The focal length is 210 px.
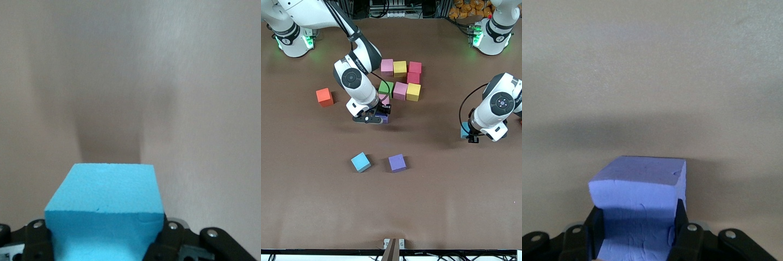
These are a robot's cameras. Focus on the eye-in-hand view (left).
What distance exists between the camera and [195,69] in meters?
0.205

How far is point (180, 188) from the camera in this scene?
22.1cm

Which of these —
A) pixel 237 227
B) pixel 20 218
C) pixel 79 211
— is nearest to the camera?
pixel 79 211

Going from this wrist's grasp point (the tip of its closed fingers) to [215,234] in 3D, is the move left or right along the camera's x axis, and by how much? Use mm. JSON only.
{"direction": "right", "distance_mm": 57}

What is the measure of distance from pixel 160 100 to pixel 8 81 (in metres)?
0.165

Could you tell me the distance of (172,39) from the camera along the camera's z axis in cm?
20.3

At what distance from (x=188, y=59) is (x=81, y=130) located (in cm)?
12.9

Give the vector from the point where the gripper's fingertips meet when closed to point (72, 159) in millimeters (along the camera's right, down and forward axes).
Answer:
(-48, -32, 65)

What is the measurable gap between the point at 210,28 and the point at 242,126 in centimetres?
9.9

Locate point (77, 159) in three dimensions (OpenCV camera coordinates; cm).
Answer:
(-5.8, 3.2, 22.8)

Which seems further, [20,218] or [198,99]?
[20,218]

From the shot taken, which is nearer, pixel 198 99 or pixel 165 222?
pixel 165 222

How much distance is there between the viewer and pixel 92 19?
208mm

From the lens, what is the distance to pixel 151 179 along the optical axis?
132 mm

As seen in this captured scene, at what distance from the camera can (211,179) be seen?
21.7 cm

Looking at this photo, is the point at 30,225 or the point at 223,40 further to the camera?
the point at 223,40

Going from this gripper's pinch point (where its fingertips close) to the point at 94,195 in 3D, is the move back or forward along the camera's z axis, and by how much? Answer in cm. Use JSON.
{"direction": "back", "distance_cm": 5.0}

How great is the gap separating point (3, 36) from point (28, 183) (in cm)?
16.2

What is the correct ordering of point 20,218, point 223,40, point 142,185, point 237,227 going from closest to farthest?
1. point 142,185
2. point 223,40
3. point 237,227
4. point 20,218

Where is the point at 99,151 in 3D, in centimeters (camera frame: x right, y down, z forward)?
(-3.3, 2.2, 22.4)

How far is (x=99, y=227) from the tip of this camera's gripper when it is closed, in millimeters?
64

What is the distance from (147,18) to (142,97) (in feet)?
0.245

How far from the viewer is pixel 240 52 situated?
0.199 meters

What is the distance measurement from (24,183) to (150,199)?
18.6 centimetres

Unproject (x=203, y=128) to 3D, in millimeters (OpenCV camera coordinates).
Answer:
(72, -2, 211)

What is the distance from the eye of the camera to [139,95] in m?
0.213

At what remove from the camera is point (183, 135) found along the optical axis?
0.702 ft
